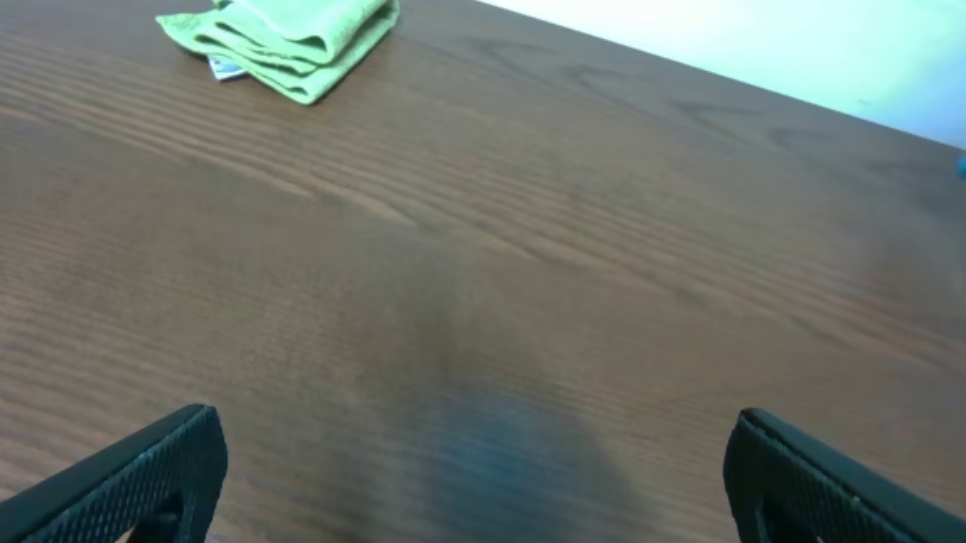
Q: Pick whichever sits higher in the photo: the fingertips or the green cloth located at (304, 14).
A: In the photo, the green cloth located at (304, 14) appears higher than the fingertips.
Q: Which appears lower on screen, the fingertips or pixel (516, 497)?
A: In the picture, pixel (516, 497) appears lower than the fingertips.
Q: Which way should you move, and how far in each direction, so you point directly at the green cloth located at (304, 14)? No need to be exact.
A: Move 0.12 meters to the left and 0.05 meters up to align with the green cloth.
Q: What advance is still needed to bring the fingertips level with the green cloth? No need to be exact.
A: 0.35 meters or so.
